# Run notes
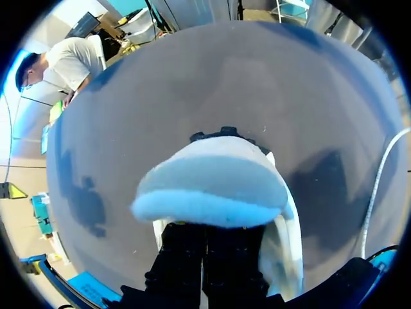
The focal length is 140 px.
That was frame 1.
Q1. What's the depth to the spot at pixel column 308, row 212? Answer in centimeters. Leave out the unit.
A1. 12.1

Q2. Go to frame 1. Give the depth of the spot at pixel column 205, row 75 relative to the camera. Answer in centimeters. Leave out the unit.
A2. 16.1

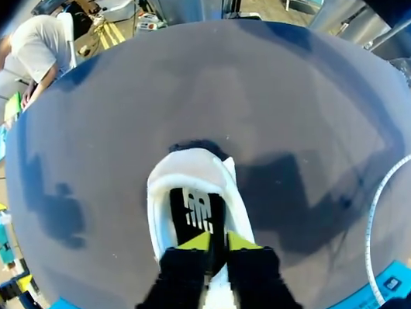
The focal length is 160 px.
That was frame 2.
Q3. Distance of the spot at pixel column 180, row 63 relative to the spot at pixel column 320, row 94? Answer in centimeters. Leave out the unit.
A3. 23.3

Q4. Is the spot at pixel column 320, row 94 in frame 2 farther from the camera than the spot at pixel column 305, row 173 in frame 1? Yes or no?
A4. yes

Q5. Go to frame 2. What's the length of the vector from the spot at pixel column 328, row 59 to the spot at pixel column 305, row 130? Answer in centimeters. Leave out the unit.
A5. 18.2

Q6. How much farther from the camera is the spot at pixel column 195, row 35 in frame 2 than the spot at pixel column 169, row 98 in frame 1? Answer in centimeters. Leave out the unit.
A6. 6.5

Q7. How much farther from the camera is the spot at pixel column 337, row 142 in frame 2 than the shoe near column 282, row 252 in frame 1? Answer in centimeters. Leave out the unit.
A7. 14.2

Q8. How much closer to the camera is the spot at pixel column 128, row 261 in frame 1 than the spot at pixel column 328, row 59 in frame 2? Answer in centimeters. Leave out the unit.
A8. 4.3

